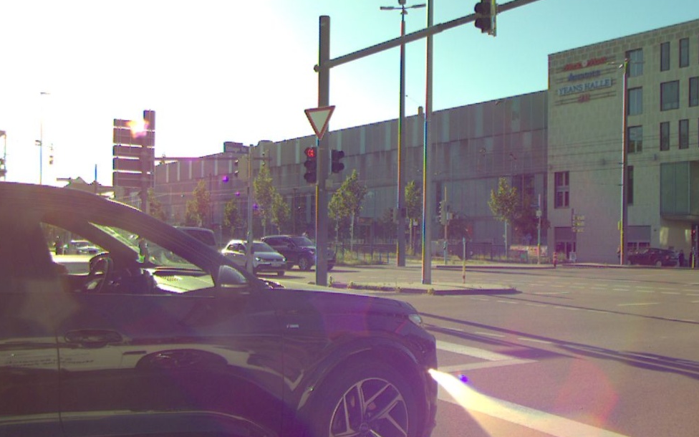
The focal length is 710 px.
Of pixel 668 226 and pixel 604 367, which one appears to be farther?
pixel 668 226

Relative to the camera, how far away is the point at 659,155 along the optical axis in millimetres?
67234

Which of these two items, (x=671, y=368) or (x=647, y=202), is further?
(x=647, y=202)

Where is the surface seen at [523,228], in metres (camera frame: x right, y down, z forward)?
(17.36, 1.02, 72.91)

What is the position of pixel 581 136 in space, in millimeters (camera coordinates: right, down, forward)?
(22963, -7864, 73112)

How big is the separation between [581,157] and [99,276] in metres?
72.9

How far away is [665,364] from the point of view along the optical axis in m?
8.28

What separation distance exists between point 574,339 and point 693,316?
4530 millimetres

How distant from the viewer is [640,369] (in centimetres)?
783

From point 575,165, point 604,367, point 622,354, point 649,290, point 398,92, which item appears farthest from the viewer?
point 575,165

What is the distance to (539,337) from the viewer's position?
9978mm

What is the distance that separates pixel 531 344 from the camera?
9261 mm

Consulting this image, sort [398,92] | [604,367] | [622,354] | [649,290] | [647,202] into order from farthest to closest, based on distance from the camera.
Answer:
1. [647,202]
2. [398,92]
3. [649,290]
4. [622,354]
5. [604,367]

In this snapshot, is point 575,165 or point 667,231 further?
point 575,165

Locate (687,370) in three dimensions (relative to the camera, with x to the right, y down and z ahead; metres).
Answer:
(3.63, 1.58, 7.96)

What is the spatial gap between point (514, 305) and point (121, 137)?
23.3 metres

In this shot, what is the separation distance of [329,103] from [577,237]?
6155 centimetres

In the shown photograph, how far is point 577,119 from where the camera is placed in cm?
7350

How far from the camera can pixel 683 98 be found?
2595 inches

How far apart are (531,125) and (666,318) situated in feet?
221

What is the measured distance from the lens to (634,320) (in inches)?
483

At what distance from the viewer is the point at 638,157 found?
6872 cm

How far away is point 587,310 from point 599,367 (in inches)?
231
